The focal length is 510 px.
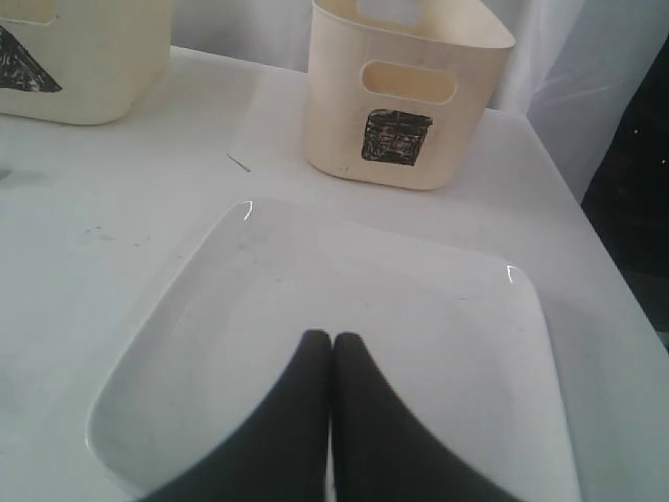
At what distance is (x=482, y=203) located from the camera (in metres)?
0.53

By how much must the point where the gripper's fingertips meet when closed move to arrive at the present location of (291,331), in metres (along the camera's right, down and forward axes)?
(-0.027, 0.036, 0.222)

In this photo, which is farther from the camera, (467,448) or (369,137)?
(369,137)

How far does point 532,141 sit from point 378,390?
67.1 cm

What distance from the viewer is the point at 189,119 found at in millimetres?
569

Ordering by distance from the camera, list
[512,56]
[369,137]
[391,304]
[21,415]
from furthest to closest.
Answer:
[512,56] → [369,137] → [391,304] → [21,415]

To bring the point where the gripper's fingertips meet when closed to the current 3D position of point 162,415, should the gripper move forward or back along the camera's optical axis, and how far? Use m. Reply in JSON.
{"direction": "forward", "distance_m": 0.158}

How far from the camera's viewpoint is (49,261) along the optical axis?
35.8cm

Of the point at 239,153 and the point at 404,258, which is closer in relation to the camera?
the point at 404,258

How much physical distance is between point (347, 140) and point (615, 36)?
1.619ft

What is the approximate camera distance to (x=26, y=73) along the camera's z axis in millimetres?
455

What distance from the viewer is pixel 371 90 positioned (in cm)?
46.2

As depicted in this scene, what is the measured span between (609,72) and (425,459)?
0.84 meters

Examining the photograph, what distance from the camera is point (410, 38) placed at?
0.40 meters

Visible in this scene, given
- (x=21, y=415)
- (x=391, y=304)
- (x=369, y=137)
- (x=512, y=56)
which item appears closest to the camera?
(x=21, y=415)

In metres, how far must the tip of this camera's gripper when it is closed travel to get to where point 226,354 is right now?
0.21

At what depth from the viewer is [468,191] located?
1.792ft

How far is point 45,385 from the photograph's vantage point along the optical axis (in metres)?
0.28

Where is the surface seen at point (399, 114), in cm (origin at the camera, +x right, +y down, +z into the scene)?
(5.8, -10.0, 45.2)

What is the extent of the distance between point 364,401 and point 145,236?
34.8 centimetres

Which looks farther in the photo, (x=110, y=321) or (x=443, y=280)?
(x=443, y=280)

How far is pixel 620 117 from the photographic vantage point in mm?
809

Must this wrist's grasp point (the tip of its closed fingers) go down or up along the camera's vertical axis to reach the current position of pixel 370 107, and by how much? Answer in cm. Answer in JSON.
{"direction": "up", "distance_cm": 13.8}

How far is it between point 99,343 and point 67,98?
27.6 cm

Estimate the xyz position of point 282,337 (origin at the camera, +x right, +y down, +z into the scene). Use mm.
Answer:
(-33, 71, 336)

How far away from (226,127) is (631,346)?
43.6 centimetres

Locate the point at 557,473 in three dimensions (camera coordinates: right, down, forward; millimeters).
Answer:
(123, 133, 284)
